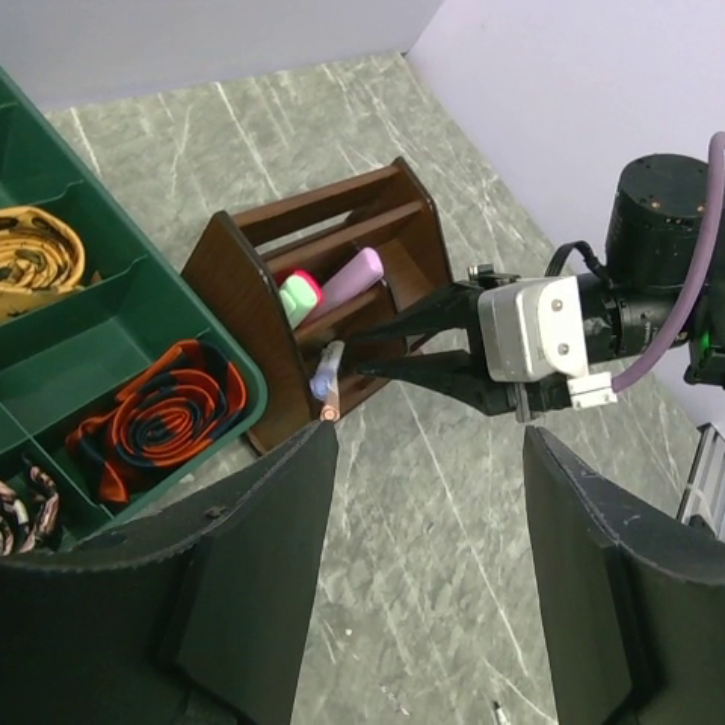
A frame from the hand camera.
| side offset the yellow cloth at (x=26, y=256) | left by 0.255 m |
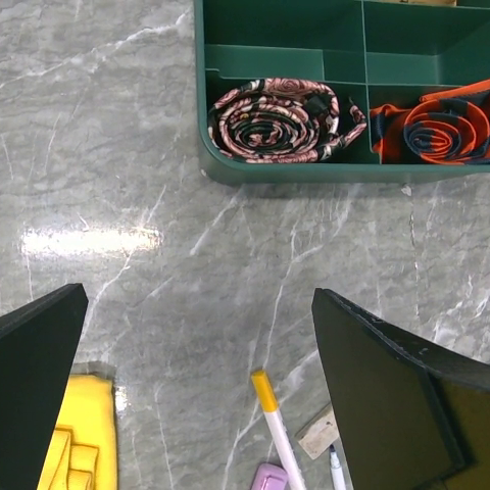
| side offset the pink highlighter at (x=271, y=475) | right by 0.050 m |
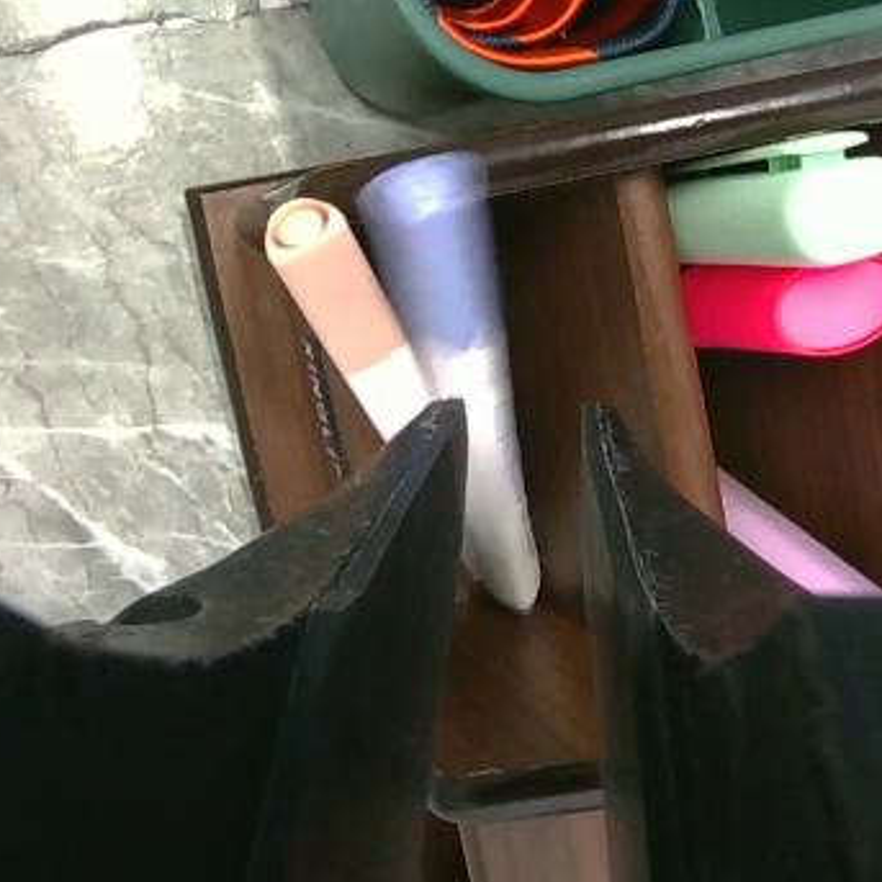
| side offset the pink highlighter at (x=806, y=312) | right by 0.044 m |
